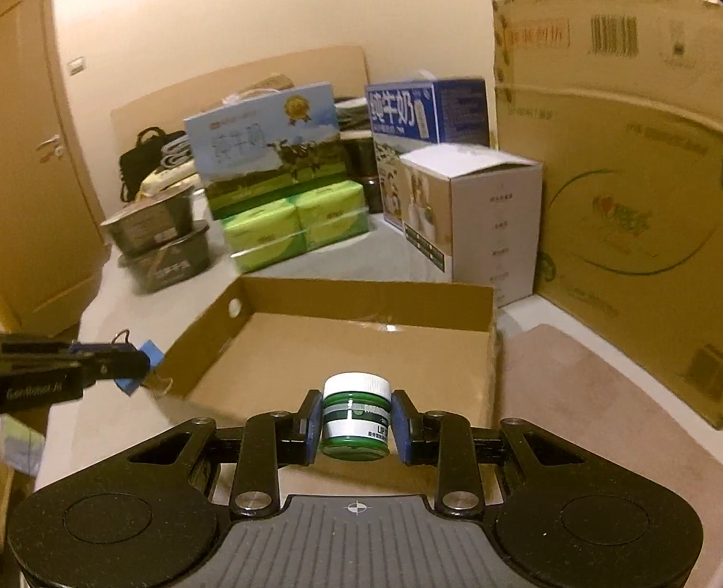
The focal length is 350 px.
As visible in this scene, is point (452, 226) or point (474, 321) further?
point (474, 321)

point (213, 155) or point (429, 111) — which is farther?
point (213, 155)

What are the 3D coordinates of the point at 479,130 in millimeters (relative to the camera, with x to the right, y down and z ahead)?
(167, -235, 447)

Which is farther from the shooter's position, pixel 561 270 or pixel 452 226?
pixel 561 270

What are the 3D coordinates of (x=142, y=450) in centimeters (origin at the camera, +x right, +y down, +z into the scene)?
(-5.3, 3.7, 6.7)

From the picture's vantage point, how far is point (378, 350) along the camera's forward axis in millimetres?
399

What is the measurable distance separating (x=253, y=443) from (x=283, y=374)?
323mm

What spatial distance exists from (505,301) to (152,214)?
601 mm

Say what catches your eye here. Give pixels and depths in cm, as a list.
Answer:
- cardboard tray [367,294]: 41.6 cm
- green jar [355,415]: 11.3 cm

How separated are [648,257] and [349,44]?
184.7 cm

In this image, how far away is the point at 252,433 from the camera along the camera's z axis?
0.082 m

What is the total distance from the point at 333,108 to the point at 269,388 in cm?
49.7

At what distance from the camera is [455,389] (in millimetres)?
336

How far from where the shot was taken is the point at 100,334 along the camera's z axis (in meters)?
0.523

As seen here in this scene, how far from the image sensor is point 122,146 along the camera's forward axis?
4.172ft

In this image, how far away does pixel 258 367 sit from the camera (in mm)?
403

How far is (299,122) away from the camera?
0.577 meters

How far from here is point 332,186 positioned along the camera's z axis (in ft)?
2.119
